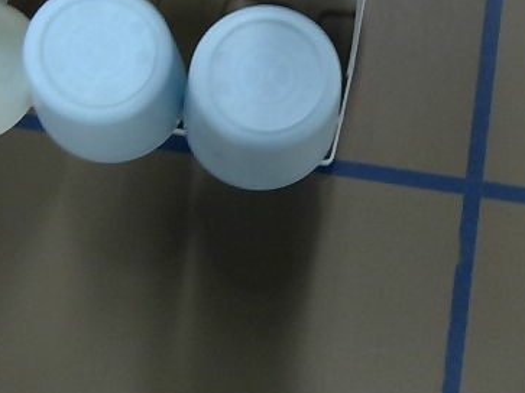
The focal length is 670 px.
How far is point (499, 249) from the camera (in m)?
0.387
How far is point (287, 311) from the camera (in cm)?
38.9
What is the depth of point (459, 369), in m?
0.378
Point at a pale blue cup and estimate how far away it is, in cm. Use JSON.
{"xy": [103, 62], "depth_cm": 26.1}
